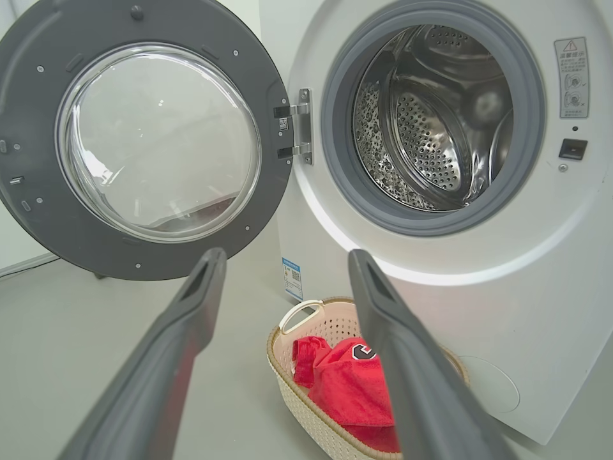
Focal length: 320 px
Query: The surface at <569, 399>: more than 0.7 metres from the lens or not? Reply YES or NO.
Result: NO
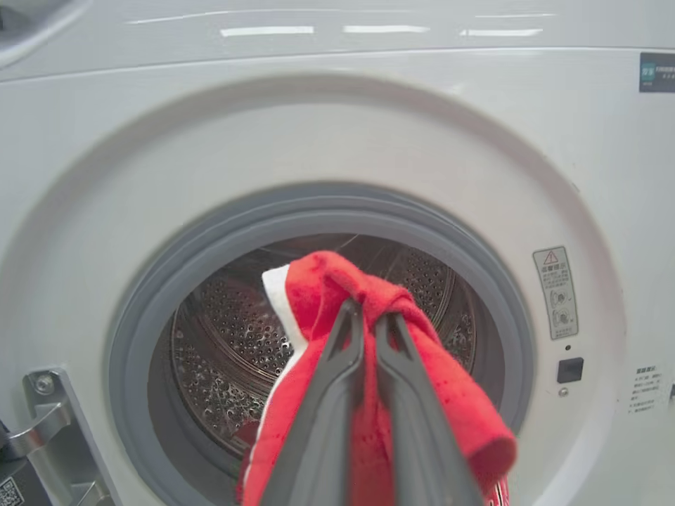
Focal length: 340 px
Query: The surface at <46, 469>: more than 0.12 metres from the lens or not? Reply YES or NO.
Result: YES
